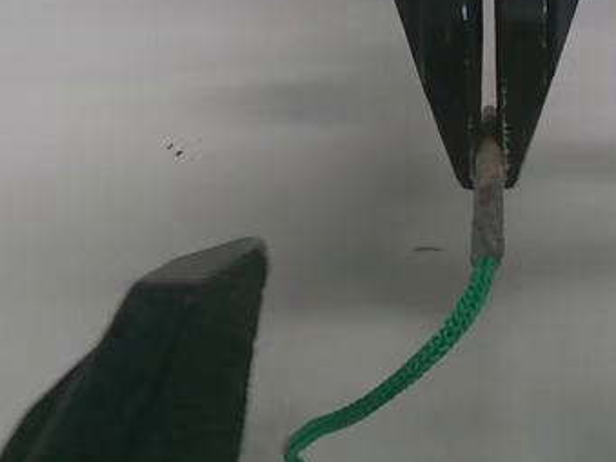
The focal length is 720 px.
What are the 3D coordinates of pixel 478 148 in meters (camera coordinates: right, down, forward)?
(0.027, -0.013, 0.110)

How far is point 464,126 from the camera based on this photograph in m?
0.11

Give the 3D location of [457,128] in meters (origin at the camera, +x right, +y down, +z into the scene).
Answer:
(0.023, -0.016, 0.111)

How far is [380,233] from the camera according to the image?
16.2cm

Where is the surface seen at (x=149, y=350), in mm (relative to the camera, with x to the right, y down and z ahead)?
(-14, 11, 69)

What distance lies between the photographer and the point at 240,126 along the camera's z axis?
0.20 m

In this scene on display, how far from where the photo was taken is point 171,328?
72 millimetres

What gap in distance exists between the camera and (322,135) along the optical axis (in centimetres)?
19.1

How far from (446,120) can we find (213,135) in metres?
0.10

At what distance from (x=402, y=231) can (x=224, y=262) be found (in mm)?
78

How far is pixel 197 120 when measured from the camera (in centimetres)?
20.3

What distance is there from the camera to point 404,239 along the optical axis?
0.16 m

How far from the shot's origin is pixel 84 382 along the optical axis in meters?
0.07

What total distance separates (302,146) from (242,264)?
3.91 inches

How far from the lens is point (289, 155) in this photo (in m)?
0.19
